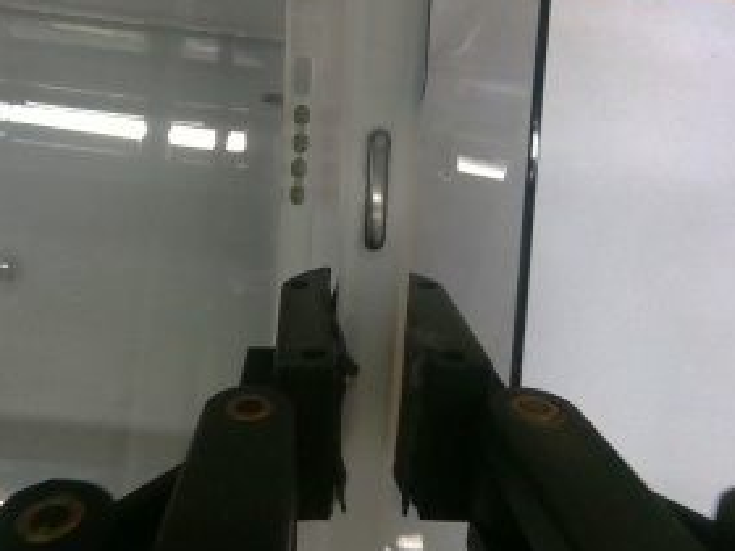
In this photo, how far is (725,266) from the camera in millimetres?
206

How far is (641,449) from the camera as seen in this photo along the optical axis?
0.20 metres

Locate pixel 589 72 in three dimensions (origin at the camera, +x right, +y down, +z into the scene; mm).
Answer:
(73, -68, 200)

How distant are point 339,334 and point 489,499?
3.0 centimetres

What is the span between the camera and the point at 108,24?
0.17 m

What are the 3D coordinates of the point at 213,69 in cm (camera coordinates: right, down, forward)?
(-4.9, -6.5, 17.6)

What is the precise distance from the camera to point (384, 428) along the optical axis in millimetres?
86

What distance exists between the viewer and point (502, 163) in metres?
0.19

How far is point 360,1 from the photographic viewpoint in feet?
0.24

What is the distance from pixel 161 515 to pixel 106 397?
0.12 metres

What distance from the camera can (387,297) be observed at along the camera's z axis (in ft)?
0.27

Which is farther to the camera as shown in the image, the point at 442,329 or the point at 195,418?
the point at 195,418

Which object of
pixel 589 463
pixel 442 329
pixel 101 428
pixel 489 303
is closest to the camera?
pixel 589 463

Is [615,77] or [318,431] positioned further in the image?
[615,77]

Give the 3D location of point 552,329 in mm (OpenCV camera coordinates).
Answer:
(59, 18, 192)

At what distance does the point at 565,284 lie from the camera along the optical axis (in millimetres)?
194

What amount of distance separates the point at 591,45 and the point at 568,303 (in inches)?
3.41

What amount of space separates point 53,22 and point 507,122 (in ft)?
0.48

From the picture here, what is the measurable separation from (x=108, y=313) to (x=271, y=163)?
0.07 m

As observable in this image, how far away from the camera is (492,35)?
193 millimetres

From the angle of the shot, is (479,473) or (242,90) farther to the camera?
(242,90)

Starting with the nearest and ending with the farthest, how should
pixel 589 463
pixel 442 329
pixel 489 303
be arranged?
pixel 589 463 → pixel 442 329 → pixel 489 303
